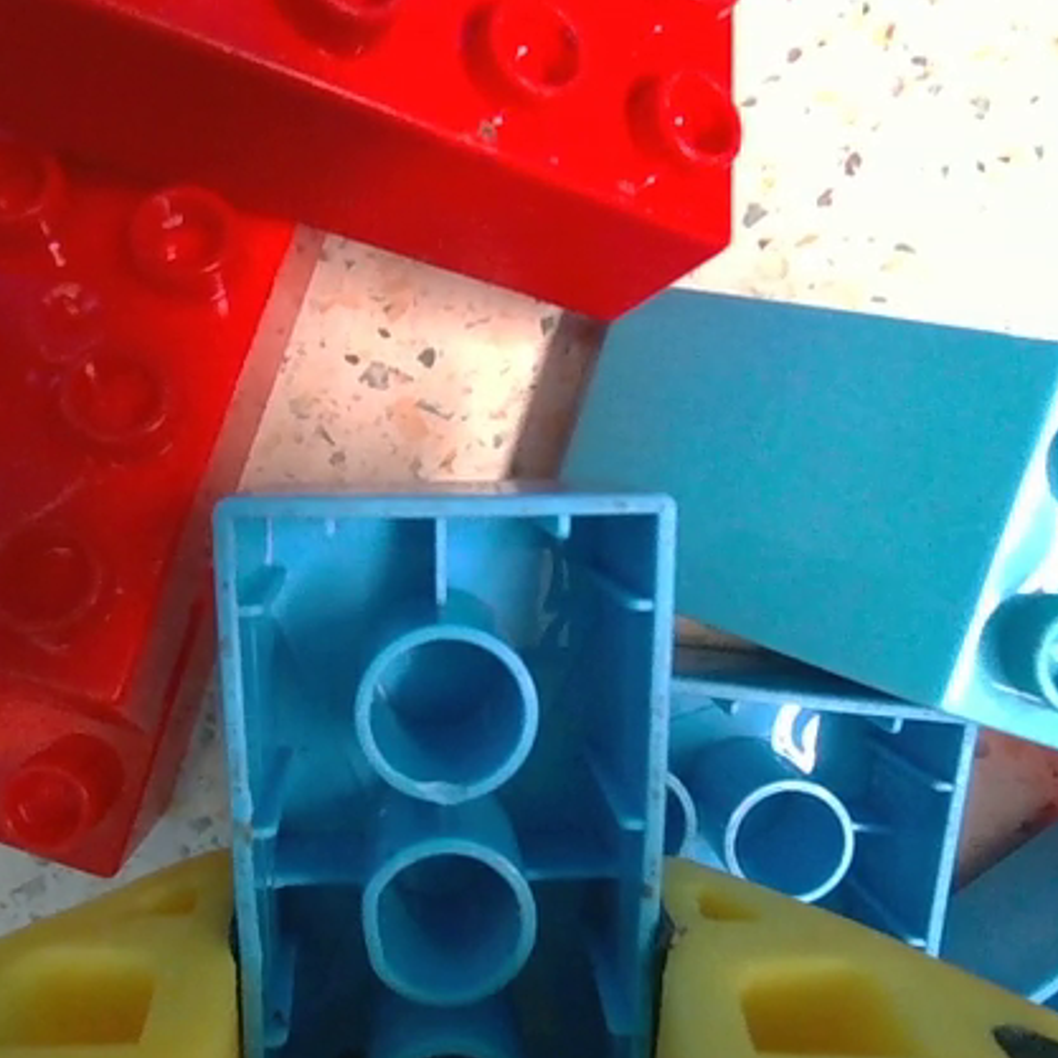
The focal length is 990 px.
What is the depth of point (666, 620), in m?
0.070
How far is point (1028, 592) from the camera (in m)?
0.079
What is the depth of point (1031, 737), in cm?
8.0
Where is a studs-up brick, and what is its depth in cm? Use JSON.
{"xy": [326, 82], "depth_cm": 7.3}
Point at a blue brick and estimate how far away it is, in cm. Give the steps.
Location: (947, 516)
Edges: (828, 668), (941, 328)
Apparent size = √((941 − 828)² + (668 − 328)²) = 358 px
Real size ≈ 3.1 cm
Distance = focal length × real size ÷ apparent size = 990 × 3.1 ÷ 358 = 8.6 cm
